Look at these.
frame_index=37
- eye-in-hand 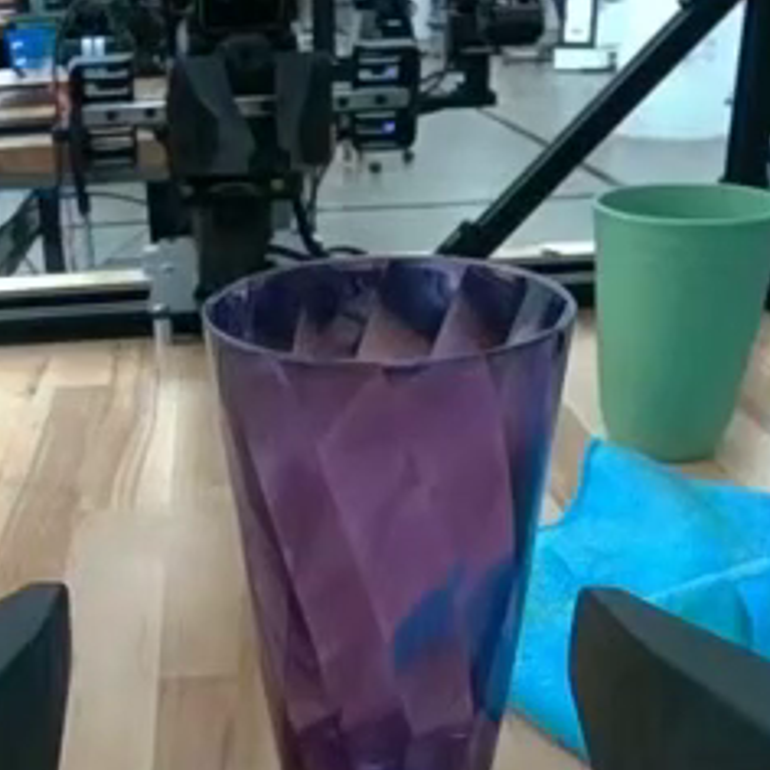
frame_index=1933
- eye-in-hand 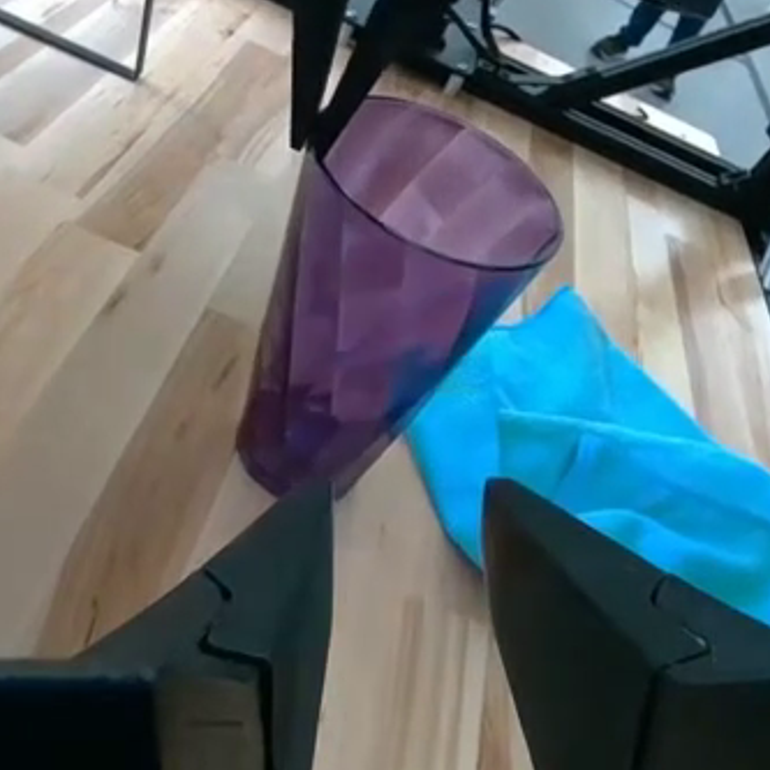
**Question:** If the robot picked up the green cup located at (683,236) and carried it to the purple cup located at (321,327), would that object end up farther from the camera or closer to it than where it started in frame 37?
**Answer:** closer

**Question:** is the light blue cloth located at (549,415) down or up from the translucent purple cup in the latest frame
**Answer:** down

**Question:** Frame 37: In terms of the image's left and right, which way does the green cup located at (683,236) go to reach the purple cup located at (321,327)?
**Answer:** left

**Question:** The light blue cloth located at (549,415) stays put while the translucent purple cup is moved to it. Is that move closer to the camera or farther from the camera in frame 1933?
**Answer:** farther

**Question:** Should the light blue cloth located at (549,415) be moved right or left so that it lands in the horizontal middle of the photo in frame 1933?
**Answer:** left

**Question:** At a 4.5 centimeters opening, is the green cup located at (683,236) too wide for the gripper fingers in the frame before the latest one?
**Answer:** yep

